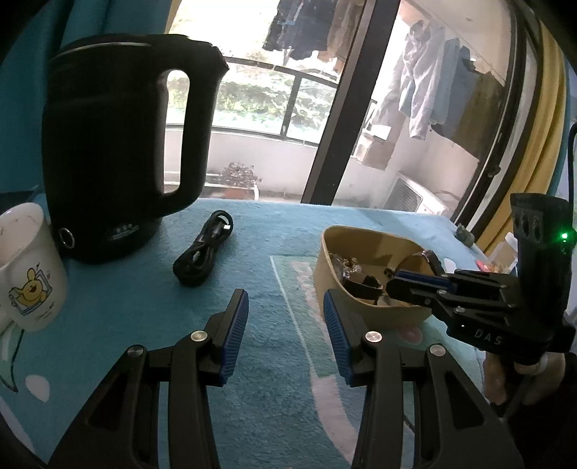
Point (168, 260) is how far from the camera? Roughly is fine.
21 cm.
What is the distance between the camera and the blue mat at (127, 306)? Roughly is fine.
15 cm.
Where along the depth axis is point (109, 297), counting from the camera? Roughly is fine.
15 cm.
